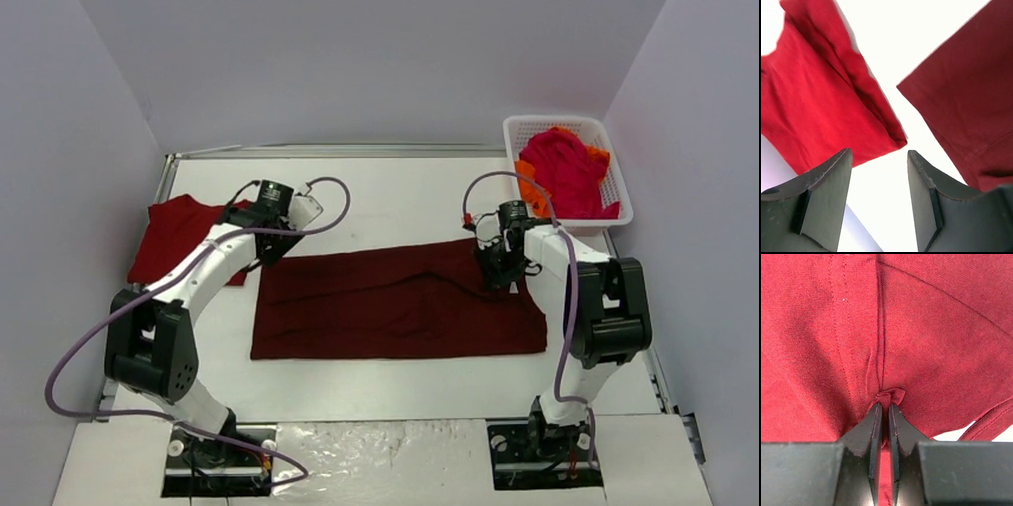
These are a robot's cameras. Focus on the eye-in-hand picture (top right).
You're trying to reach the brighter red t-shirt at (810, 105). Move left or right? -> left
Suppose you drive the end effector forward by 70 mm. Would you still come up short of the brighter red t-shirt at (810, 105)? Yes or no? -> Yes
